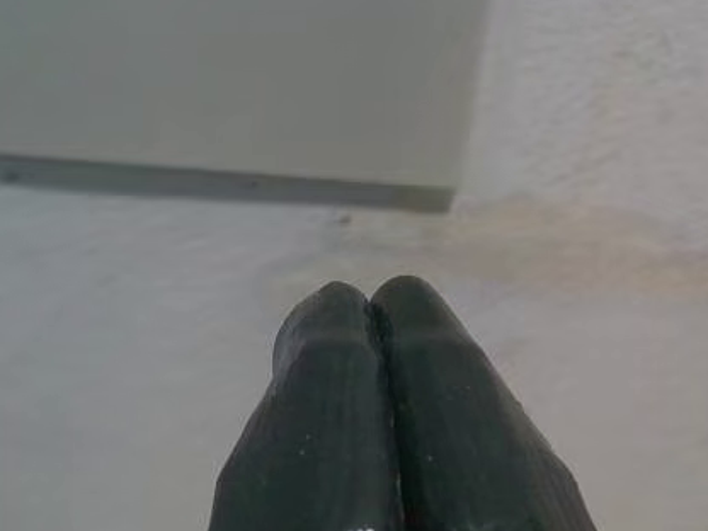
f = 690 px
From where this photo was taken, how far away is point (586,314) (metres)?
0.28 metres
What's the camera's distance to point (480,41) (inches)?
9 inches
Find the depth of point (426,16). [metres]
0.24 metres
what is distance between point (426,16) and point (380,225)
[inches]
3 inches
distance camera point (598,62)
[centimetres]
25 centimetres
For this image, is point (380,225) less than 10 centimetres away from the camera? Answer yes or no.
no
